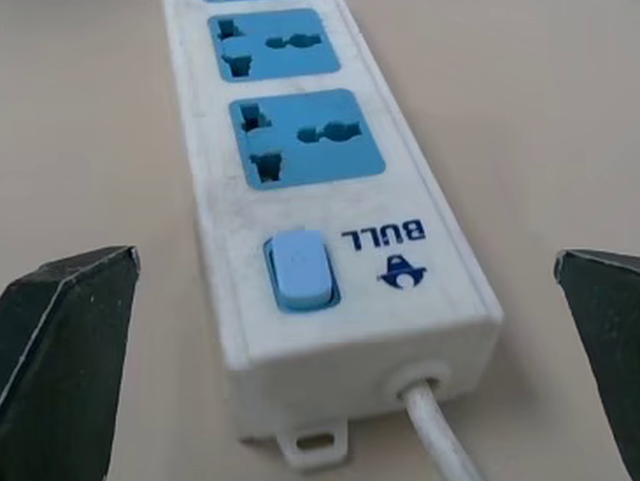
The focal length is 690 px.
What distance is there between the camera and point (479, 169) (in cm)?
21.0

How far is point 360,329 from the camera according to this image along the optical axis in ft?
0.426

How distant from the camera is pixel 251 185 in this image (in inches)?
5.75

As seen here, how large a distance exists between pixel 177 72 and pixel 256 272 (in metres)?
0.070

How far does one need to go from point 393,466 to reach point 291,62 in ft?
0.340

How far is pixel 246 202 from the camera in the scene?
0.477 feet

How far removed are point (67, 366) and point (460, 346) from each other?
0.086m

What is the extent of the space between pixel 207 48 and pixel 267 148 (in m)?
0.048

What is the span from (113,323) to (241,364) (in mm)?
37

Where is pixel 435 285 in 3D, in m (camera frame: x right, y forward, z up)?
(0.023, 0.138, -0.009)

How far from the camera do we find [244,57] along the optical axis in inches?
7.18

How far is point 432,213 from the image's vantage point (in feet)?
0.488

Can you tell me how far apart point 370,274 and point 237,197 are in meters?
0.033

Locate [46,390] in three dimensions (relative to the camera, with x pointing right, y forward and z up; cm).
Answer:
(-2.7, 6.7, -1.5)

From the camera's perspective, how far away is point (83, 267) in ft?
0.271

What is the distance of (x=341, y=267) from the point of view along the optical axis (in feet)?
0.455

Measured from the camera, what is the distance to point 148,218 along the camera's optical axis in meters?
0.193

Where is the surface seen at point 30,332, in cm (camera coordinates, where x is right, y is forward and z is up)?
(-2.9, 6.8, -0.9)
